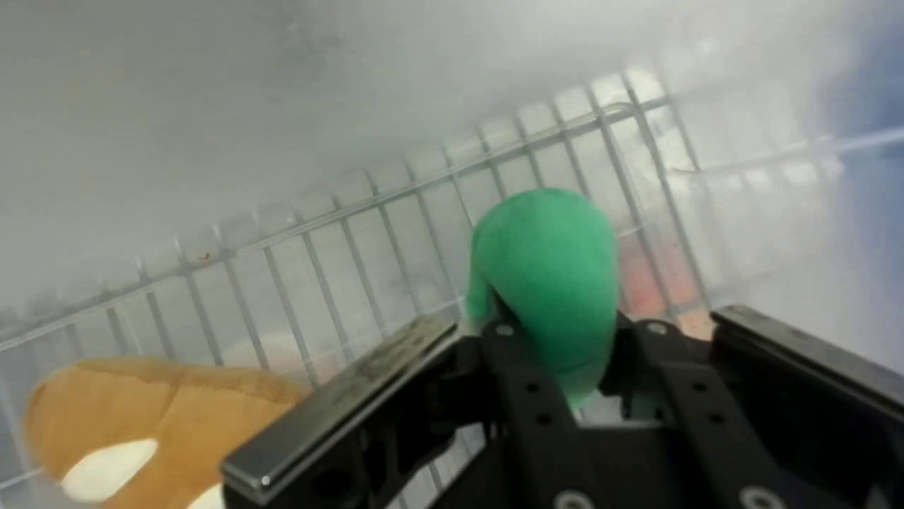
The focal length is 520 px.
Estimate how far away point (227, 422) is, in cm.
19.1
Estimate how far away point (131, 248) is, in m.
0.244
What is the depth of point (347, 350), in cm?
24.9
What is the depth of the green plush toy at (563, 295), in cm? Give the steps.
Real size ≈ 4.3 cm
Edges: (468, 287), (618, 301)
Size in pixels = √((618 - 468)² + (301 - 287)²) = 151 px
Distance from the camera = focal length × real size / size in pixels = 520 × 4.3 / 151 = 14.8 cm
